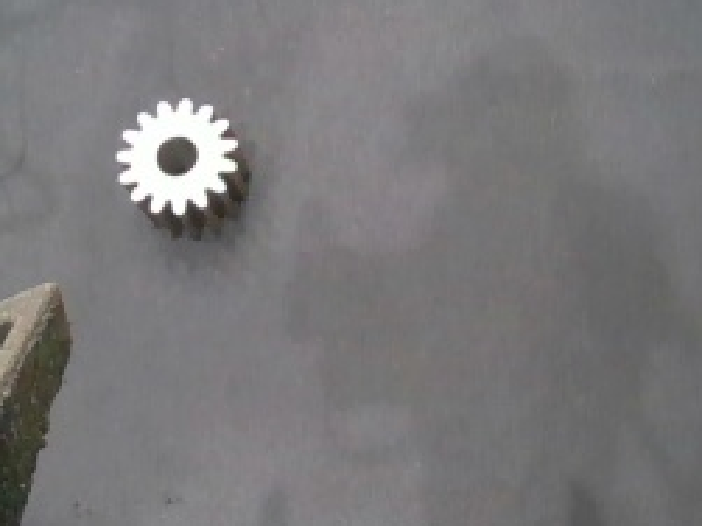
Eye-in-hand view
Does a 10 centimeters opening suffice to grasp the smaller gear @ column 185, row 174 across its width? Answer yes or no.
yes

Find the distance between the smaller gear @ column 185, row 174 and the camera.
approximately 309 millimeters

